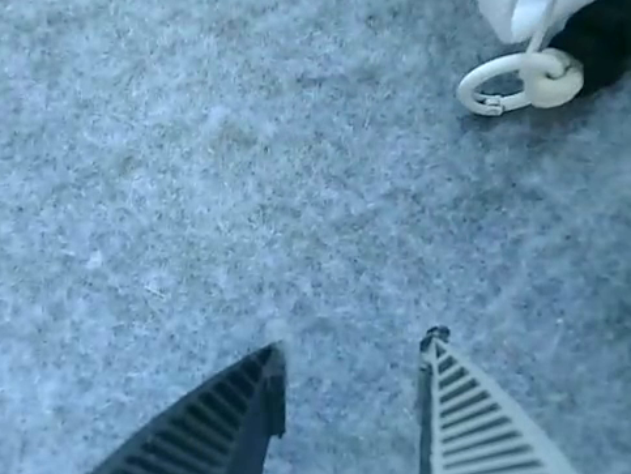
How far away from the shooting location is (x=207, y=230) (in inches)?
6.08

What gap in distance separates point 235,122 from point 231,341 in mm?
59

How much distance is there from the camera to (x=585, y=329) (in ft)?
0.445

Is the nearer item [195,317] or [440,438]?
[440,438]

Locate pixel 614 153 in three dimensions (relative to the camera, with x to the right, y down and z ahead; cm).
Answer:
(7.0, -2.0, 14.3)

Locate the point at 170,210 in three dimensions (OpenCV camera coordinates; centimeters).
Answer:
(-3.9, -0.7, 15.7)

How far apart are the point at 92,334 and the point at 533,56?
130 millimetres

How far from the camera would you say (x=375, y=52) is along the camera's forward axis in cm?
15.8

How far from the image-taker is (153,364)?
149mm

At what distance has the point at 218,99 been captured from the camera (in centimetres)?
16.2

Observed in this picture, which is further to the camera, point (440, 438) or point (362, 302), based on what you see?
point (362, 302)

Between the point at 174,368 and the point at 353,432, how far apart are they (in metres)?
0.048

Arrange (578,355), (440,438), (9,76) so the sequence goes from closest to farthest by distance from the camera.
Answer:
(440,438), (578,355), (9,76)

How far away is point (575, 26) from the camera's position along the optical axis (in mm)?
148

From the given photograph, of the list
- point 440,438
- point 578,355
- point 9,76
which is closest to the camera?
point 440,438

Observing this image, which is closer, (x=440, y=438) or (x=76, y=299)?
(x=440, y=438)

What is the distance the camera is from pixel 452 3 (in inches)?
6.17

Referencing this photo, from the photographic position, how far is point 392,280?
145mm

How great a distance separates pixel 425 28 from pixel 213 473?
0.121 meters

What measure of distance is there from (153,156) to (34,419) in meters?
0.076

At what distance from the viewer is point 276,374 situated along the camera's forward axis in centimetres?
11.4

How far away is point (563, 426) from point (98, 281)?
0.391ft

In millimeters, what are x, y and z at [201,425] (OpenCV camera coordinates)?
(-19, 32, 99)
